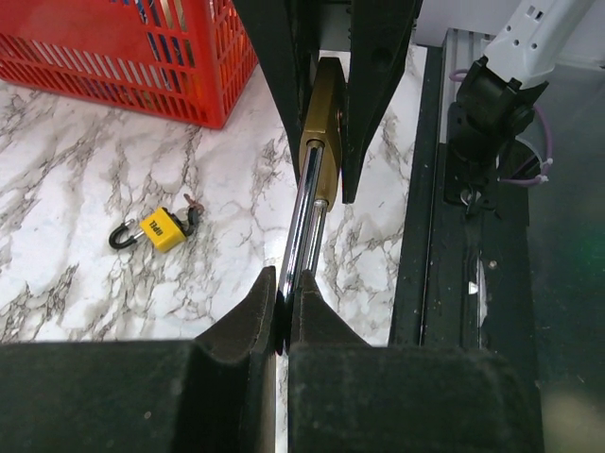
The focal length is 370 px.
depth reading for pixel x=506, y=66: 0.40 meters
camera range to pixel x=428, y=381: 0.03 meters
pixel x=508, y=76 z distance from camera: 0.41 meters
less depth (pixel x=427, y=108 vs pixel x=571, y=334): Pixel x=571, y=334
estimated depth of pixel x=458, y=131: 0.52 meters
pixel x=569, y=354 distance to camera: 0.40 meters
